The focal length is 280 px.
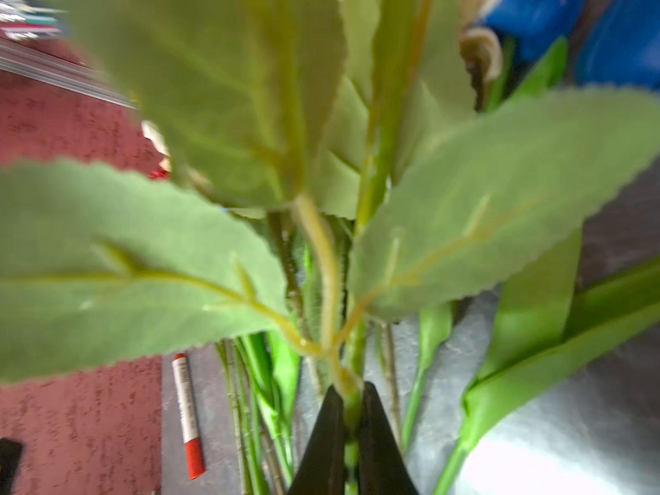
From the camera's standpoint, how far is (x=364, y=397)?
0.084 m

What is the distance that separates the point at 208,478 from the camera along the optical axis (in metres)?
0.348

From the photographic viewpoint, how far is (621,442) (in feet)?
0.279

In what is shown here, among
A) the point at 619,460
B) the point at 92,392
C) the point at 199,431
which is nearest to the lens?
the point at 619,460

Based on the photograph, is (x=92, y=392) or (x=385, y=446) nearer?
(x=385, y=446)

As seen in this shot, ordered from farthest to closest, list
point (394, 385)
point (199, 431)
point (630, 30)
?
point (199, 431), point (394, 385), point (630, 30)

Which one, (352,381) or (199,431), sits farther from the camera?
(199,431)

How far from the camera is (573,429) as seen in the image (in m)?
0.094

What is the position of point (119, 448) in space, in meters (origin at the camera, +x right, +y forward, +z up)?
(-0.375, 0.531, -0.335)

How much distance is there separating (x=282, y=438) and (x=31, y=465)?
51.8 cm

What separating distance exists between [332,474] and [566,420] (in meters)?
0.093

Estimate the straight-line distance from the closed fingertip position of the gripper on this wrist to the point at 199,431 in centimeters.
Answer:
37.1

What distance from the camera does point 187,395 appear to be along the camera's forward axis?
0.392 meters

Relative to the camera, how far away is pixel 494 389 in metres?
0.102

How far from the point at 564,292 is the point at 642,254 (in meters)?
0.025

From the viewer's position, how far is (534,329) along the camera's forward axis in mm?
92

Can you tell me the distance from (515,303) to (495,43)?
0.083 m

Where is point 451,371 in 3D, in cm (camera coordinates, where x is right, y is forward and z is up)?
(5.8, 12.7, -5.4)

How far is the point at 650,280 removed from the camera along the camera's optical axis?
0.077m

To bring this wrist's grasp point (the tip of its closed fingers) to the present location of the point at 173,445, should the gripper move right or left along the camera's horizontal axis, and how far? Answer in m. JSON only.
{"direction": "left", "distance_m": 0.250}

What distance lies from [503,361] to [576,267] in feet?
0.131

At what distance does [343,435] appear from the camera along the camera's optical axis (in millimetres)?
72

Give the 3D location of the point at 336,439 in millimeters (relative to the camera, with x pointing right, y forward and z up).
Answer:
(2, 69, -44)

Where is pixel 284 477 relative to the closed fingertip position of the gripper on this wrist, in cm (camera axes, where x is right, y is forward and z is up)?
(-4.1, 12.5, -11.7)

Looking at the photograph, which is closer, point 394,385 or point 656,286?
point 656,286

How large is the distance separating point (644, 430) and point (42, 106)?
0.808m

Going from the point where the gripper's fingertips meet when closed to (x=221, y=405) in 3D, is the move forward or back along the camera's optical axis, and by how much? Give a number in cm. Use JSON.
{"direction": "forward", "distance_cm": 22.8}
